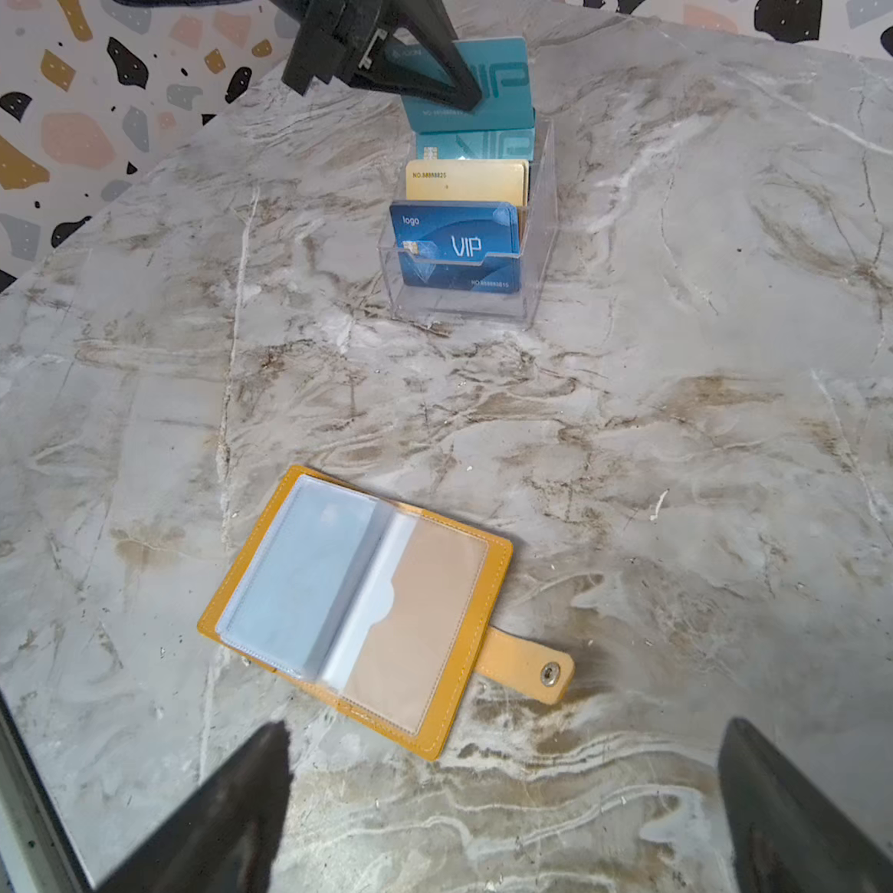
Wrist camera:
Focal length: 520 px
Prompt: From the jaws, how far left or right is the blue card located at (457, 244)?
Response: left: 0.027 m

Prompt: Is the teal card located at (498, 76) still farther away than 0.2 m along the line the tool tip is pointing? (yes/no)
Response: yes

Prompt: Homework: in the wrist camera image, how far above or below the gripper axis is the blue card located at (457, 244)?
Response: up: 0.050 m

Prompt: How much more forward travel do the fingers need to be level with the blue card located at (457, 244)?
Response: 0.308 m

